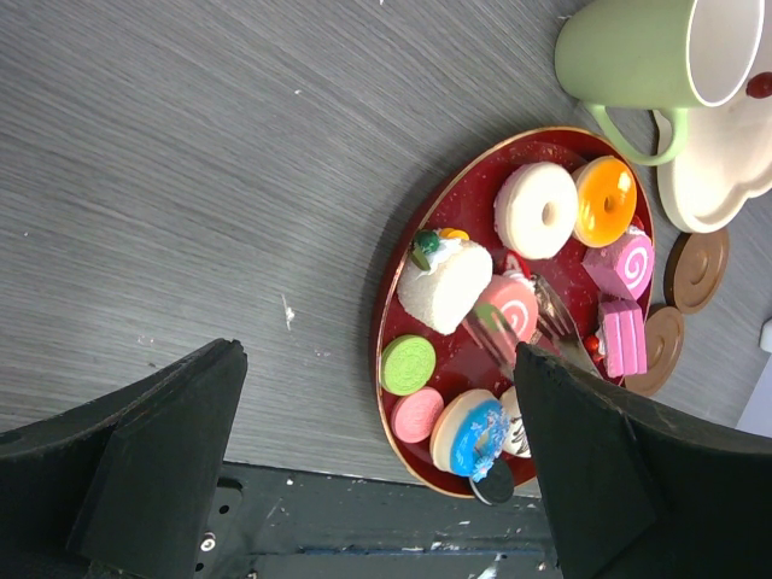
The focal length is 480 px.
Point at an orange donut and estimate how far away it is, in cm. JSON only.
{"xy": [607, 189], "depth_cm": 35.9}
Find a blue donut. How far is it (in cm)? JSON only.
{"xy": [473, 457], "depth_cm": 34.8}
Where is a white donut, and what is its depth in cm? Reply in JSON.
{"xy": [537, 202], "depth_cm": 32.3}
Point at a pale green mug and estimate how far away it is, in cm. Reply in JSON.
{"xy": [668, 57], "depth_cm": 26.8}
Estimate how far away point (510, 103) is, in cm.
33.1
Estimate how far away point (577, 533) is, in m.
0.10
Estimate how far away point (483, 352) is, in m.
0.38
